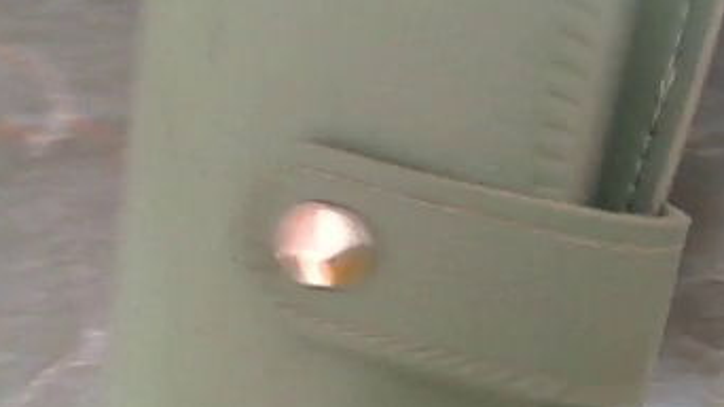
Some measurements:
<question>How wide does the hand have to open to take the metal stud at 320,246?</question>
<answer>0.01 m or so.</answer>
